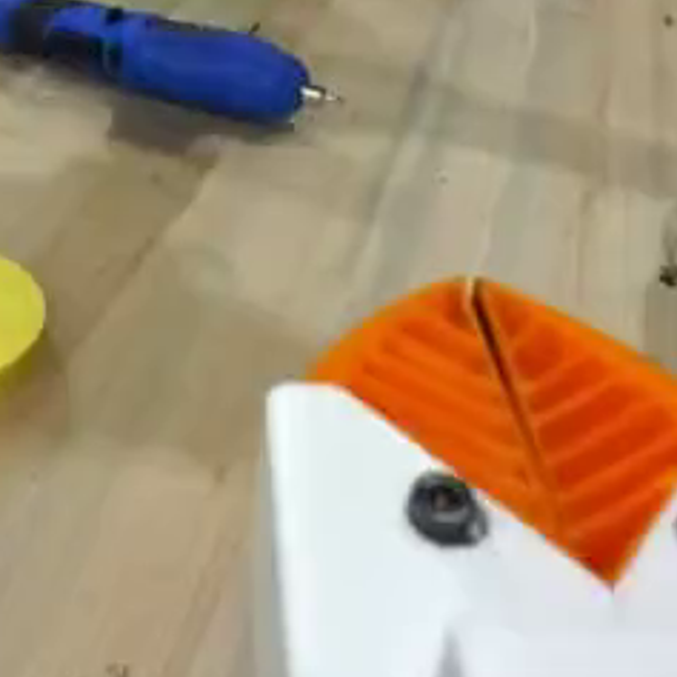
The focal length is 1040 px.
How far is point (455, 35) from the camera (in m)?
0.722
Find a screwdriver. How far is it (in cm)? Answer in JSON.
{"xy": [209, 67], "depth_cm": 57.1}
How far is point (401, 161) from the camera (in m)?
0.573
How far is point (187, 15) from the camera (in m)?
0.708
